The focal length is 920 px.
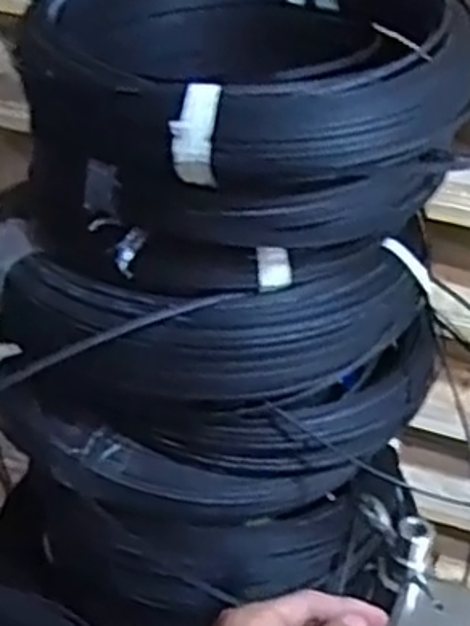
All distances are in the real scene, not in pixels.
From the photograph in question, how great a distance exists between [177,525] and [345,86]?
339mm

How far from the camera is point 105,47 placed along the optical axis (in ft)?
2.365

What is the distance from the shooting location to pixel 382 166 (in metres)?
0.586

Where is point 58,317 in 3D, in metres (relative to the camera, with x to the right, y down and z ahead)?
(-0.118, 0.004, 0.630)

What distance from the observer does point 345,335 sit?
0.631 metres

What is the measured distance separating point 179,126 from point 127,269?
4.40 inches

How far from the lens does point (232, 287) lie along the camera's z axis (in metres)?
0.610

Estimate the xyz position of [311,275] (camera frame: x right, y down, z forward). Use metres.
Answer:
(0.052, -0.025, 0.618)

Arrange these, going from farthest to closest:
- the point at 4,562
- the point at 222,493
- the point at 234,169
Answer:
the point at 4,562 > the point at 222,493 > the point at 234,169

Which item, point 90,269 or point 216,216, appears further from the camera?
point 90,269

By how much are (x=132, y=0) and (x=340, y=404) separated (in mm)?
342

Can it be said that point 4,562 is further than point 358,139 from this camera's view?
Yes

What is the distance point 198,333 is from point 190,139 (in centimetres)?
13.4

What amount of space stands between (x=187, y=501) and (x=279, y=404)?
10.9cm

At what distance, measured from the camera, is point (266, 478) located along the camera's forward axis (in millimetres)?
672

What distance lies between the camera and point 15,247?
26.81 inches

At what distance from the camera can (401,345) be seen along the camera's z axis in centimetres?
68.1

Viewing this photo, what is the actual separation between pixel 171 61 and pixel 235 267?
0.778 feet

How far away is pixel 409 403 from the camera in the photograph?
0.692m

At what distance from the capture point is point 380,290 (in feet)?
2.105

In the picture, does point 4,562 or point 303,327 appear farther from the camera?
point 4,562

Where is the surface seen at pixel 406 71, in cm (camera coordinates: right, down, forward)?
(10.3, -14.4, 55.3)

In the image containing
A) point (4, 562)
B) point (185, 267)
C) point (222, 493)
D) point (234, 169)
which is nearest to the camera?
point (234, 169)
